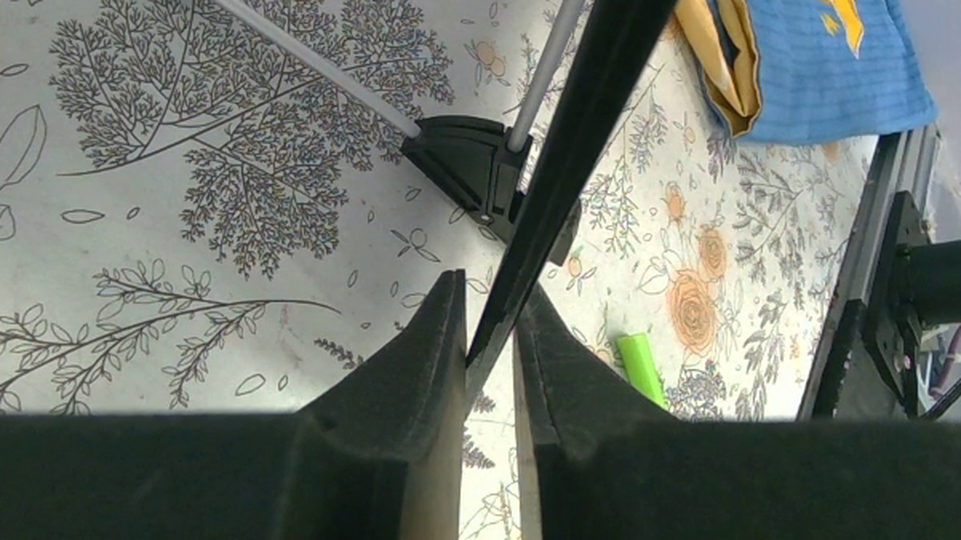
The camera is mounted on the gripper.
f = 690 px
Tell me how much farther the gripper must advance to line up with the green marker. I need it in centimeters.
5.8 cm

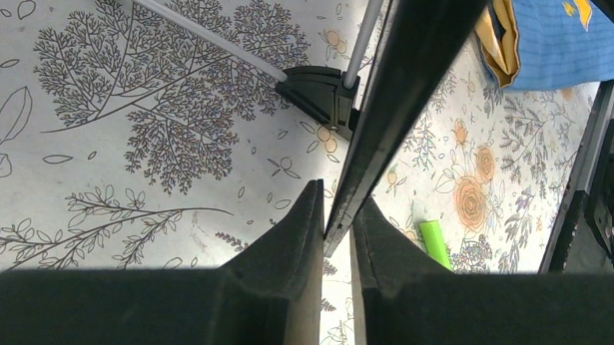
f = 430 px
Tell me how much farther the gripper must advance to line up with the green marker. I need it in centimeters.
4.9 cm

